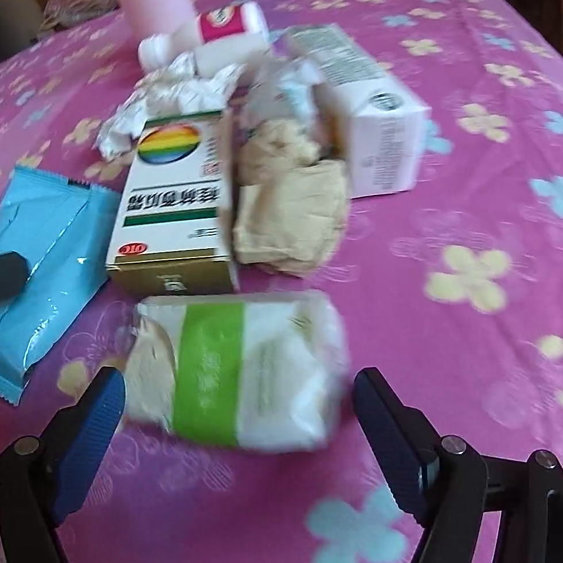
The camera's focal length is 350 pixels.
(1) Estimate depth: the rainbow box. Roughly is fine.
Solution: I'd estimate 14 cm.
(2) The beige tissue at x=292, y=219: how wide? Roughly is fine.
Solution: Something like 4 cm.
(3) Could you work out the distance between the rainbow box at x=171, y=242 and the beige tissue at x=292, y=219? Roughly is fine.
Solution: Approximately 5 cm.
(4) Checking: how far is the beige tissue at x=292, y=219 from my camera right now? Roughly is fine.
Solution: I'd say 12 cm.
